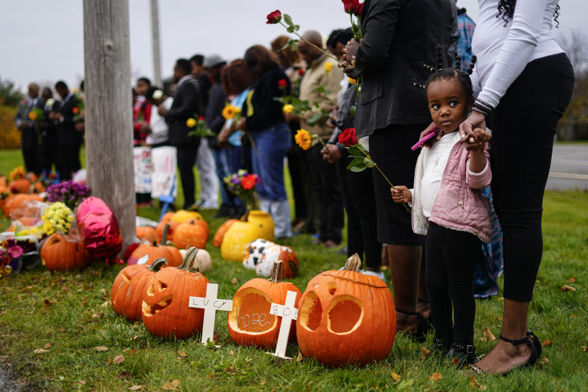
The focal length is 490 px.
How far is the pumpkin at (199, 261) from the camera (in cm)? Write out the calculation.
Opposite edges: (182, 258), (211, 258)
True span ≈ 26.8 cm
Span in pixels = 211 - 182 = 29 px
Distance from the camera = focal length * true span / span in pixels = 490 * 26.8 / 29 = 452.8 cm
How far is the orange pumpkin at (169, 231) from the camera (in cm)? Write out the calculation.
Opposite edges: (155, 227), (176, 227)
True span ≈ 25.0 cm
Span in pixels = 176 - 155 = 21 px
Distance from the camera = focal length * true span / span in pixels = 490 * 25.0 / 21 = 583.3 cm
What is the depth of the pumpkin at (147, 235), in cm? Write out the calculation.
Opposite edges: (136, 234), (156, 234)
True span ≈ 22.6 cm
Span in pixels = 156 - 136 = 20 px
Distance from the camera = focal length * true span / span in pixels = 490 * 22.6 / 20 = 553.7 cm
